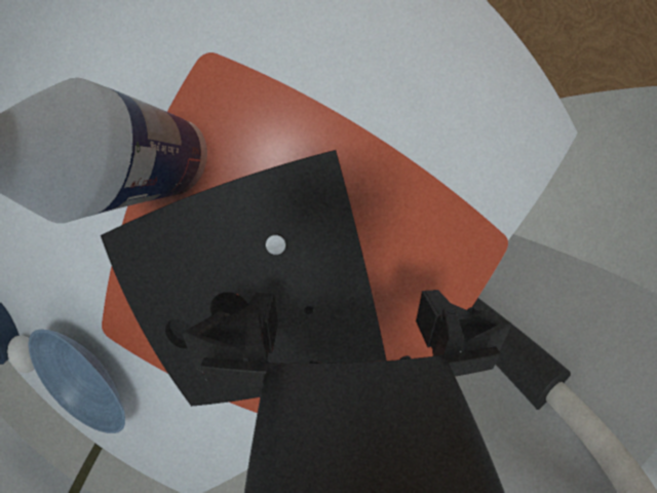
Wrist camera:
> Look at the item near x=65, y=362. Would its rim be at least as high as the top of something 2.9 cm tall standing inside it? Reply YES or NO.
YES.
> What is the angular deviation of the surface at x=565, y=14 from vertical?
0°.
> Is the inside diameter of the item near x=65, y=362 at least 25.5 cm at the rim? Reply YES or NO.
NO.
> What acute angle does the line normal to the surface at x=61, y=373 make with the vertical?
39°.
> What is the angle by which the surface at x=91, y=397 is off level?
38°.
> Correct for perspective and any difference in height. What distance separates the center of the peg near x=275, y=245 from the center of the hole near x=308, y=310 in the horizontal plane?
5.1 cm.
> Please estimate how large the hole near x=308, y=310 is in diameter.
0.7 cm.
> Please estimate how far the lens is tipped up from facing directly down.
16°.
